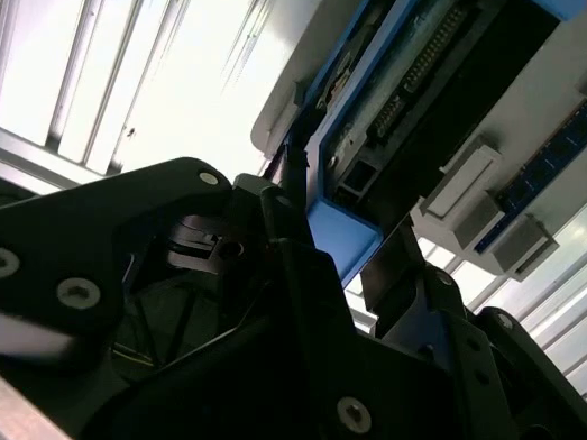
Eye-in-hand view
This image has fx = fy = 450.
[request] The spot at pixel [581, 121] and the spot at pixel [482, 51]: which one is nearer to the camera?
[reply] The spot at pixel [482, 51]
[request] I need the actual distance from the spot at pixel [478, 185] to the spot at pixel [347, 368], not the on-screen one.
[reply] ~23.2cm
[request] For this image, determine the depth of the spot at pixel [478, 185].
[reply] ~27.0cm
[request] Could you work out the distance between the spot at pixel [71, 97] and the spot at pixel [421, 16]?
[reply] ~22.9cm
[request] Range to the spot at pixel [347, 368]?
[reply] ~6.8cm
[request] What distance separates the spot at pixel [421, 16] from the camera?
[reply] ~11.4cm
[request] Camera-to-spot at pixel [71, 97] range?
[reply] ~27.0cm
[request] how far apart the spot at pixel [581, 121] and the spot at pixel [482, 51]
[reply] ~18.7cm
